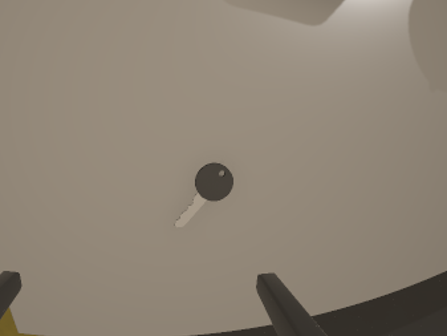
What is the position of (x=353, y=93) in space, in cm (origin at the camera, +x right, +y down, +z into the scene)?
(9.3, -5.0, 21.0)

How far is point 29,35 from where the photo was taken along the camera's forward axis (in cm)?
16.5

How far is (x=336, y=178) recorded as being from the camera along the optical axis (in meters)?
0.219

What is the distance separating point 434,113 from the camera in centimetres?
22.7

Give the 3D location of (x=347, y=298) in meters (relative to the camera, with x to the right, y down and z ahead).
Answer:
(0.108, 0.108, 0.243)

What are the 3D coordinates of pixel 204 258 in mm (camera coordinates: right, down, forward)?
(-11, 62, 213)

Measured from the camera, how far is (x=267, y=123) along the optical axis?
203 mm

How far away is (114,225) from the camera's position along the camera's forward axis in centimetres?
19.8

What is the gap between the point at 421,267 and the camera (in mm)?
254

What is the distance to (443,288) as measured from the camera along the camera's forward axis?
21.09 inches

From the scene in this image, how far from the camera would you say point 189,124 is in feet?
0.637

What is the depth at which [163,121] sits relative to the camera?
0.191m
